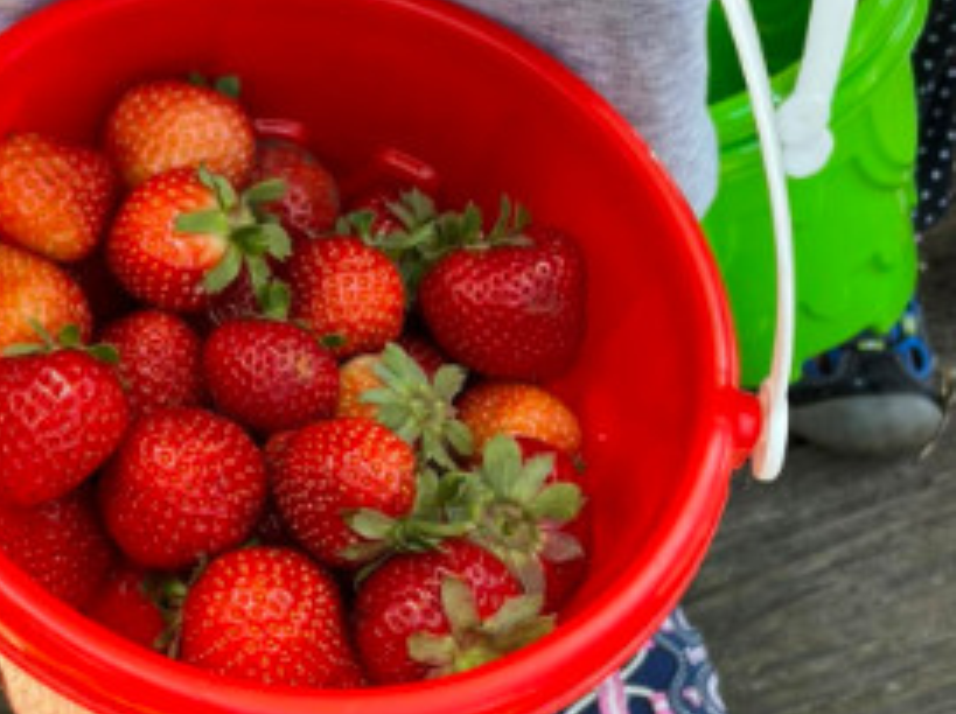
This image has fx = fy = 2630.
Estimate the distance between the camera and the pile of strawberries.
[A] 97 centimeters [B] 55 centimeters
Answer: B
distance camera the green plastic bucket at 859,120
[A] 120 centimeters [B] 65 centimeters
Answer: B
